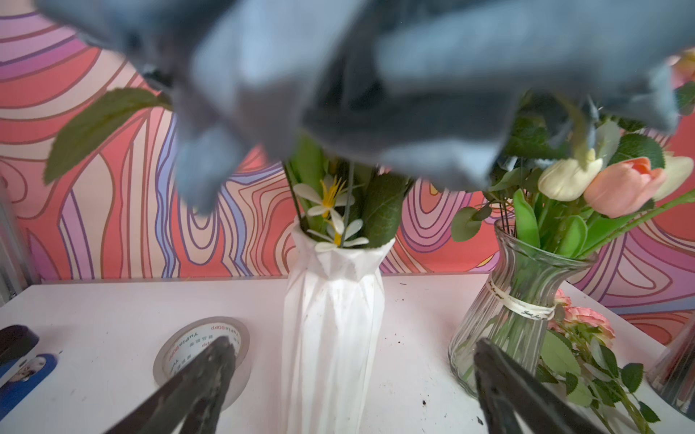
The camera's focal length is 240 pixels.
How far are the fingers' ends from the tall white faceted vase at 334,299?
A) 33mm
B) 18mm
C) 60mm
C)

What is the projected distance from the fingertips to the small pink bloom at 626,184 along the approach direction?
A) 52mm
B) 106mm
B)

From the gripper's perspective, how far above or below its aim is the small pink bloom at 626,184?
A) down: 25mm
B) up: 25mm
B)

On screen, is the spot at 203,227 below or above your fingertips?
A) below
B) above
B)

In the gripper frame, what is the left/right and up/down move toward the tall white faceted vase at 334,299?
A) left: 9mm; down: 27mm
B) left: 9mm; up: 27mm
A)

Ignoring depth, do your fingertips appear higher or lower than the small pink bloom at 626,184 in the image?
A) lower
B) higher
A)

